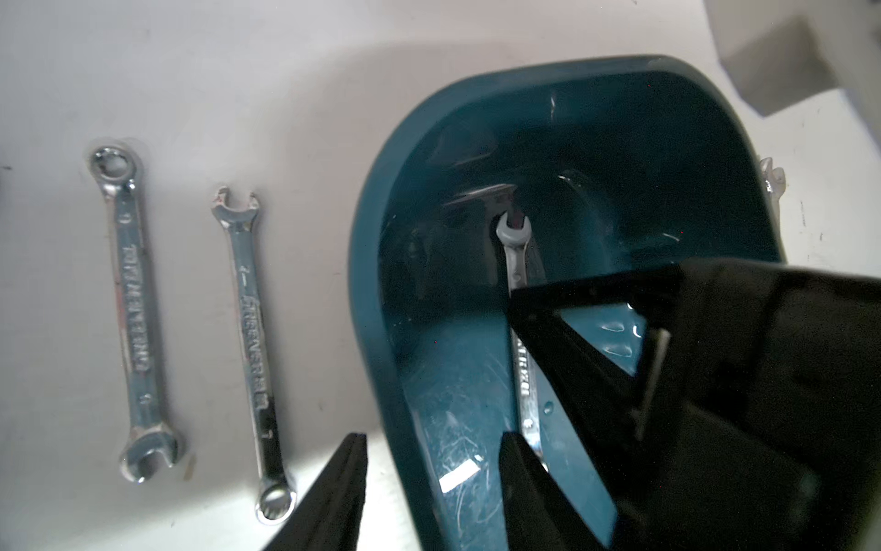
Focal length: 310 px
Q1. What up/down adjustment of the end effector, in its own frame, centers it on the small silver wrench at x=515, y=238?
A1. Up by 3.7 centimeters.

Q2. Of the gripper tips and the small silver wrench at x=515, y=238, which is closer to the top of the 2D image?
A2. The small silver wrench at x=515, y=238.

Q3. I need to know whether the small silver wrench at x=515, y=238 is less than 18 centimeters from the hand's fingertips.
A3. Yes.

